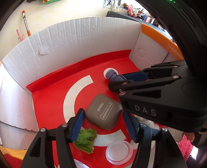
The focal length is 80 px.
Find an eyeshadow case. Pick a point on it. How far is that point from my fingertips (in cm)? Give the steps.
Where the fingertips would meet: at (103, 110), depth ~ 13.1 cm
Eyeshadow case: at (103, 111), depth ~ 10.8 cm
Ahead = object depth - fingertip depth = 10.8 - 13.1 = -2.3 cm
Right of the fingertips ~ 0.0 cm
Down from the fingertips ~ -0.4 cm
Total distance = sqrt(ahead**2 + right**2 + down**2) = sqrt((-2.3)**2 + 0.0**2 + (-0.4)**2) = 2.3 cm
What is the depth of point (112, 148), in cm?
9.5
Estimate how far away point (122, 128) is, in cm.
11.6
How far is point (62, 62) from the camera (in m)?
0.121
